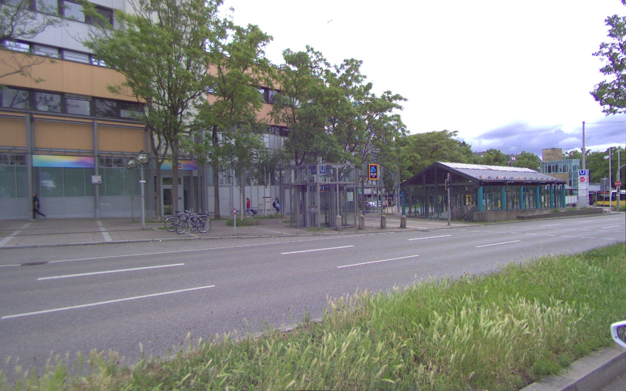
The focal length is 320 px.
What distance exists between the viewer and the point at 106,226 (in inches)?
662

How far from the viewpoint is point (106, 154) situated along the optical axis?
71.4ft

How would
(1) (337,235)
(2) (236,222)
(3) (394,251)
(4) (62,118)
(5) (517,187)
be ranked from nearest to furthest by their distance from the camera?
1. (3) (394,251)
2. (1) (337,235)
3. (2) (236,222)
4. (4) (62,118)
5. (5) (517,187)

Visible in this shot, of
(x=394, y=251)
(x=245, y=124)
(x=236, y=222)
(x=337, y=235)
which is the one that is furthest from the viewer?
(x=236, y=222)

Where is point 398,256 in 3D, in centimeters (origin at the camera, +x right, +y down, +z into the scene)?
(230, 157, 891)

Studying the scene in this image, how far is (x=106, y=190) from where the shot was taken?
2384 cm

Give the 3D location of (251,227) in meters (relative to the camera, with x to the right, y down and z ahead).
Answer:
(-3.54, 1.55, 17.71)

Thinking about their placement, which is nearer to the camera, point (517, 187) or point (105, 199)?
point (105, 199)

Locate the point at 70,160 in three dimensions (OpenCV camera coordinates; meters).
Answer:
(-15.77, -2.31, 20.63)

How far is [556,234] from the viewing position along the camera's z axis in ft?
44.7

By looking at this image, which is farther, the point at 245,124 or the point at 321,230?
the point at 245,124

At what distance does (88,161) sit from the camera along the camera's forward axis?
21.2m

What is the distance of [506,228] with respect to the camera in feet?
54.2

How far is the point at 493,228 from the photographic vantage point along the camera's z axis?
16.6 meters

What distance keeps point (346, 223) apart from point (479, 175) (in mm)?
11836

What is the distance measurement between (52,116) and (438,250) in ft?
84.7

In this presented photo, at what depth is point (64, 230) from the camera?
15269 mm

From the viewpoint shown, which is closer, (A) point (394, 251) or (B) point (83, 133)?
(A) point (394, 251)

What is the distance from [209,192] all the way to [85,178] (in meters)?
8.90

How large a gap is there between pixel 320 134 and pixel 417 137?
61.8 feet

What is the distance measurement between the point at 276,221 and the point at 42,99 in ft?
71.6

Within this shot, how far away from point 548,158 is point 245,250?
248ft

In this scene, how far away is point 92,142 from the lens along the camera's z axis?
23.1 meters
